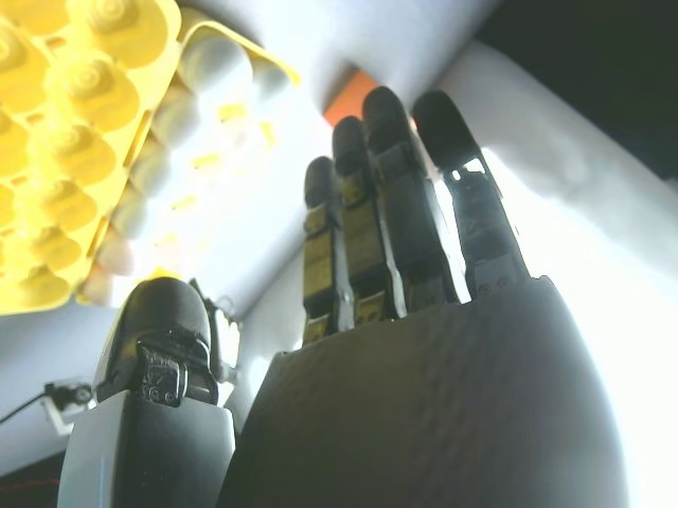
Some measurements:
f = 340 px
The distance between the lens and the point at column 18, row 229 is 19 centimeters.
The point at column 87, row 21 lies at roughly 14 centimeters from the camera.
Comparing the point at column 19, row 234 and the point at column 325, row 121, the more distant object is the point at column 325, row 121.
